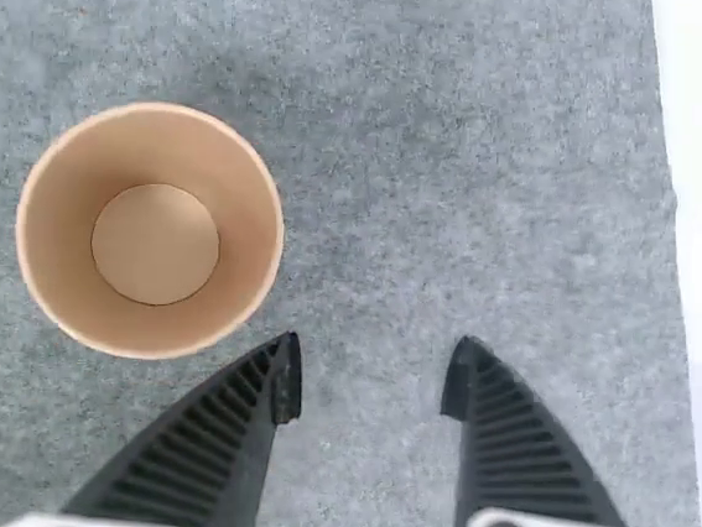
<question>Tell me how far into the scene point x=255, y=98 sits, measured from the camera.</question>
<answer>Approximately 26.4 cm.</answer>
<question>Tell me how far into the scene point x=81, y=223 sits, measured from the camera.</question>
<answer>Approximately 21.2 cm.</answer>
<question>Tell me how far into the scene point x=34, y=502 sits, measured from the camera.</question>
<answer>Approximately 23.5 cm.</answer>
